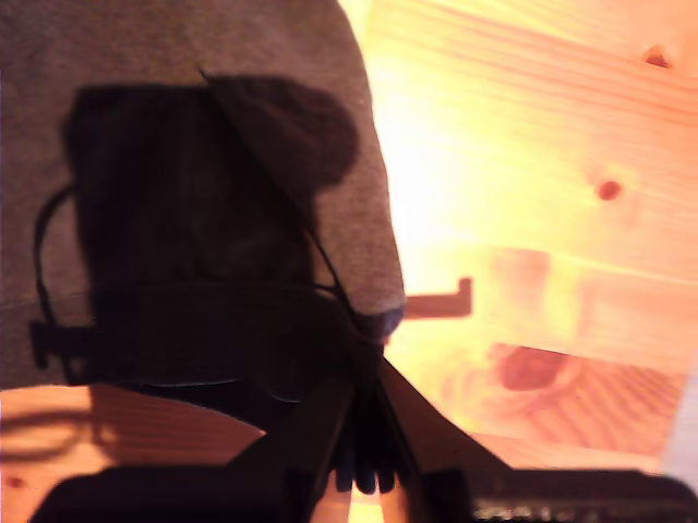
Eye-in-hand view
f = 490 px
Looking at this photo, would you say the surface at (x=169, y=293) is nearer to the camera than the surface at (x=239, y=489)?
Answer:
No.
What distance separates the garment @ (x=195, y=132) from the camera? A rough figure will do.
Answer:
20 cm.
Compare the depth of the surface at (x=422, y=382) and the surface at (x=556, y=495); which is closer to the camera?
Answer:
The surface at (x=556, y=495).
